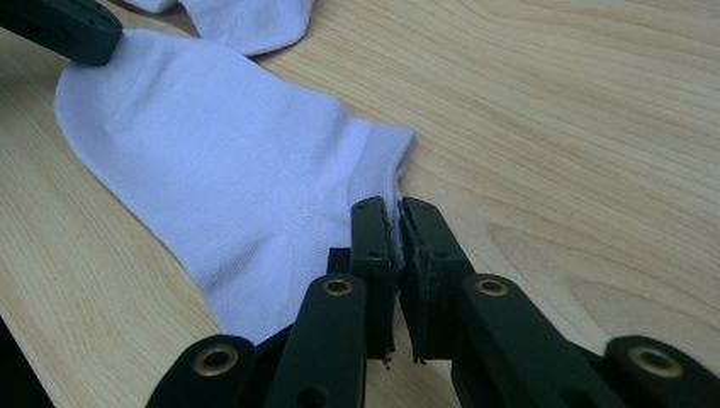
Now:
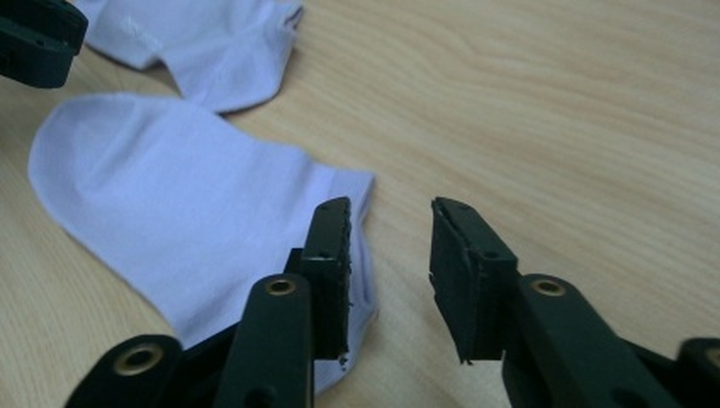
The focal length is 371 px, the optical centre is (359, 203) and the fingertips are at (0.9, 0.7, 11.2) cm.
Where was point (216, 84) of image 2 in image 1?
[238, 25]
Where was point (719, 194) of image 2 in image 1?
out of view
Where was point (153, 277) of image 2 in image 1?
[176, 228]
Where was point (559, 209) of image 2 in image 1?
[622, 156]
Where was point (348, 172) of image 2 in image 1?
[387, 127]
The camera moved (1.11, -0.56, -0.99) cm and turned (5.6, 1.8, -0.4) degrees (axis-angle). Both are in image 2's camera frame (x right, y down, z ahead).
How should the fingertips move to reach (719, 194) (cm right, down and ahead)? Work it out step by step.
Match in image 1: out of view, so can't triangulate
Depth ≈ 14.0 cm
Right of the camera = (x − centre x) × depth ÷ focal length = (719 − 359) × 14.0 ÷ 371 = 13.6 cm
Down from the camera = (y − centre y) × depth ÷ focal length = (194 − 203) × 14.0 ÷ 371 = -0.3 cm
Offset = (right, down, depth) − fingertips = (13.6, -0.3, 14.0) − (0.9, 0.7, 11.2) = (12.7, -1.0, 2.8) cm
Between the fingers? no
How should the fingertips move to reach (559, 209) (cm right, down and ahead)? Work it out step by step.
Match in image 1: (622, 156)
Lens distortion: small
Corrected for the turn = (622, 156) rotated by (-5.6, -1.8, 0.4) degrees = (603, 195)
Parallax in x = 603 − 559 = 44 px
Pixels from centre = 603 − 359 = 244 px
Depth = (focal length × move right − pixels from centre × move ahead) ÷ parallax = (371 × 1.11 − 244 × (-0.99)) ÷ 44 = (411.81 − (-241.56)) ÷ 44 = 653.37 ÷ 44 = 14.8 cm
Right of the camera = (x − centre x) × depth ÷ focal length = (559 − 359) × 14.8 ÷ 371 = 8.0 cm
Down from the camera = (y − centre y) × depth ÷ focal length = (209 − 203) × 14.8 ÷ 371 = 0.2 cm
Offset = (right, down, depth) − fingertips = (8.0, 0.2, 14.8) − (0.9, 0.7, 11.2) = (7.1, -0.5, 3.6) cm
Between the fingers? no
